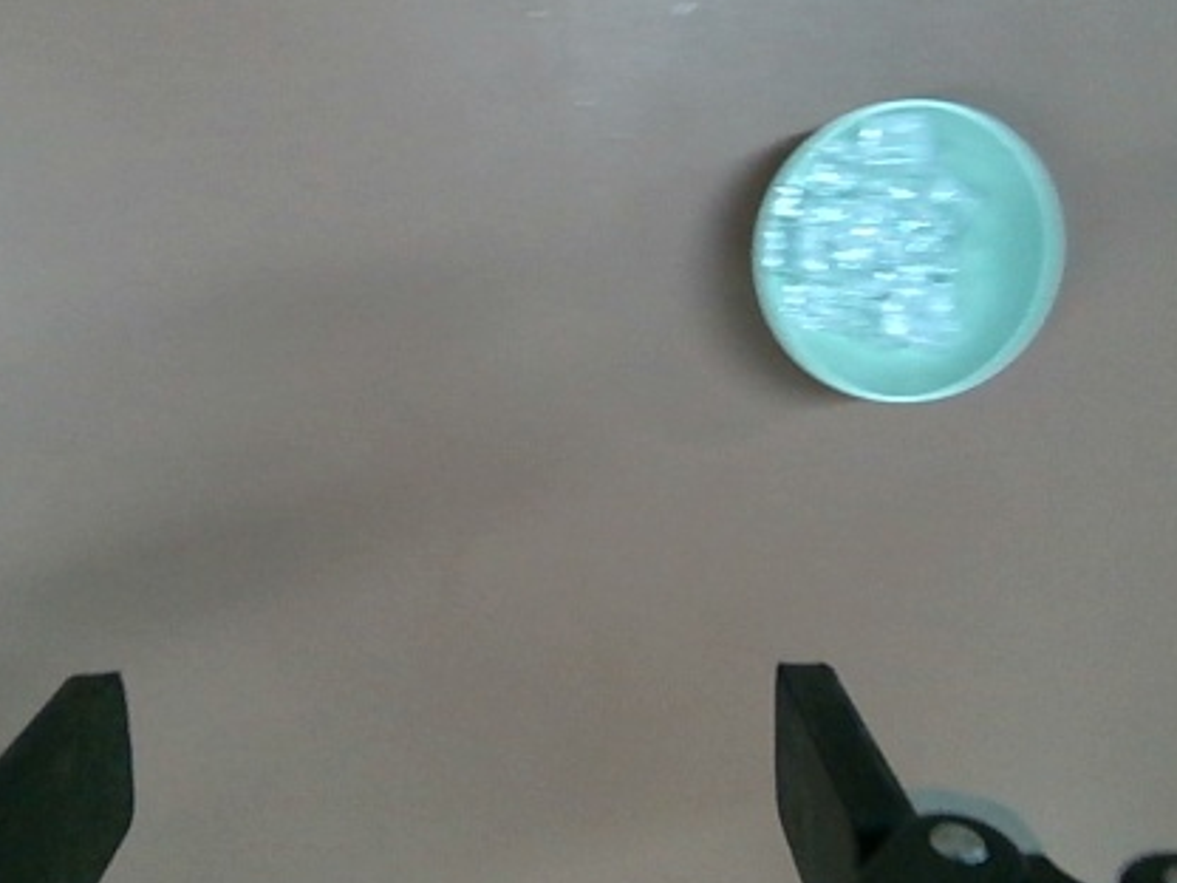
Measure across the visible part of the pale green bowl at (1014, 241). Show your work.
True span ≈ 13.8 cm
Opposite edges: (908, 100), (908, 400)
Apparent span = 400 − 100 = 300 px
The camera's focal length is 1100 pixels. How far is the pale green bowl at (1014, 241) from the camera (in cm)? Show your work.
Depth = focal length × true span ÷ apparent span = 1100 × 13.8 ÷ 300 = 50.6 cm
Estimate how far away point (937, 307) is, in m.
0.515
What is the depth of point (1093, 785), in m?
0.581
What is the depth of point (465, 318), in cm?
53.1
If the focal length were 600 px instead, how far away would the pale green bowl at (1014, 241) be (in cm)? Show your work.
Depth = focal length × true span ÷ apparent span = 600 × 13.8 ÷ 300 = 27.6 cm
